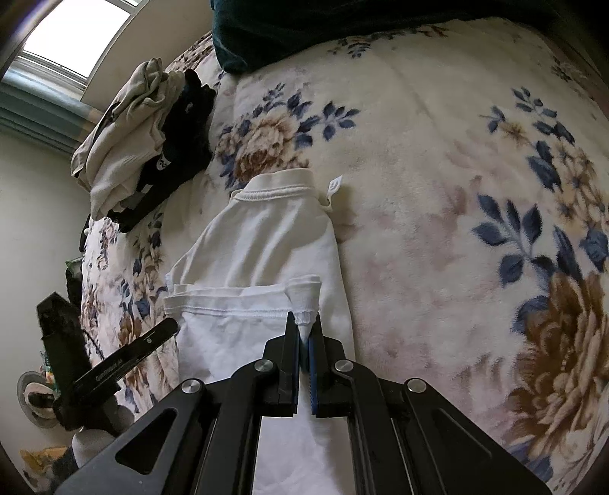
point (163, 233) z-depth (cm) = 37.8
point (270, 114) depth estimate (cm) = 30.1
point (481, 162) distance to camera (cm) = 16.0
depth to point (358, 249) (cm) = 20.4
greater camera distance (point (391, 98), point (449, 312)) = point (391, 98)
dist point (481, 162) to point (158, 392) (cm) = 54.1
